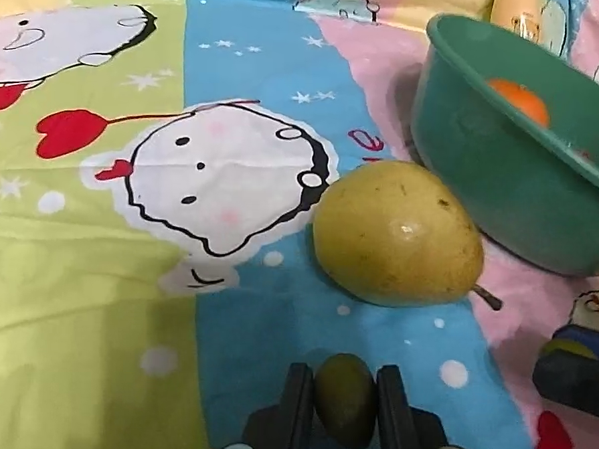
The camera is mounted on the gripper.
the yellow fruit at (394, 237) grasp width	6.0cm.
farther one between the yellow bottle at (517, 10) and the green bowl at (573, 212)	The yellow bottle.
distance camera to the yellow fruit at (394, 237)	13.3cm.
